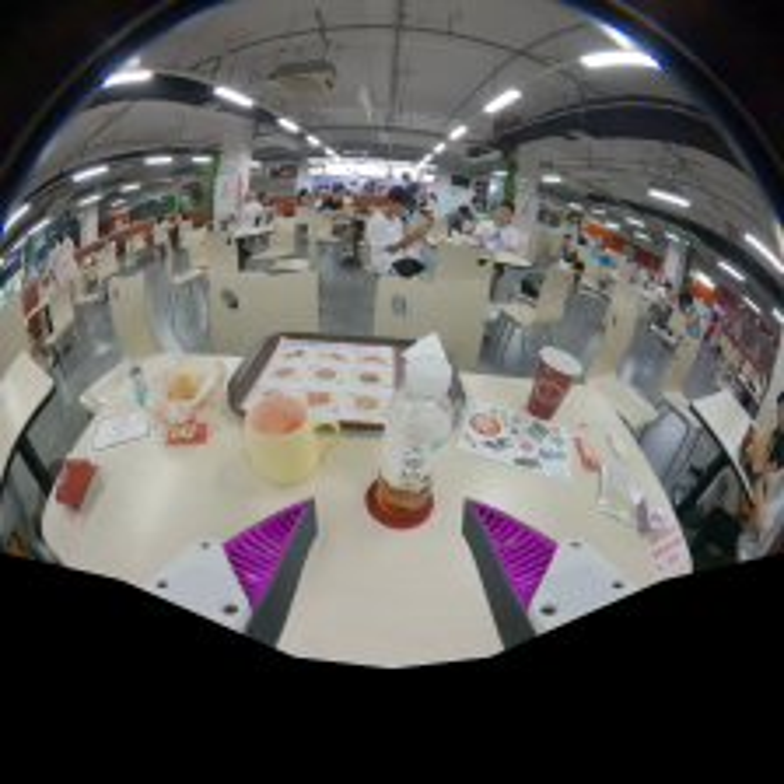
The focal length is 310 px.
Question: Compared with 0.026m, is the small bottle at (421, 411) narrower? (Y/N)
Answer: N

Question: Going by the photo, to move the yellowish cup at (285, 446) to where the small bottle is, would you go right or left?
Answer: right

